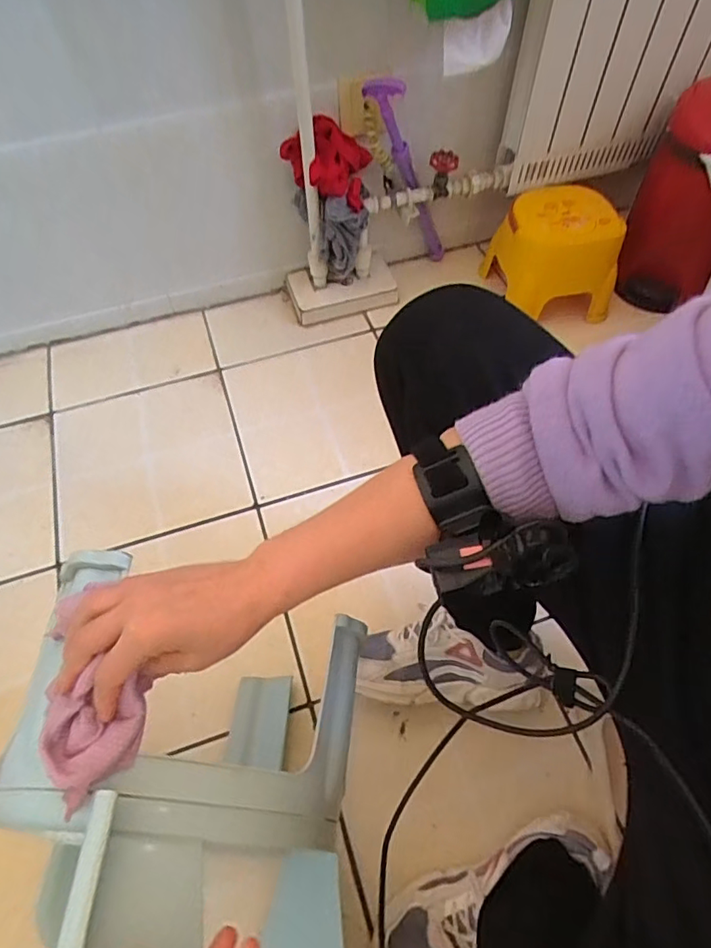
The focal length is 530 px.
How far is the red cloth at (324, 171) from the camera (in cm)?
83.4
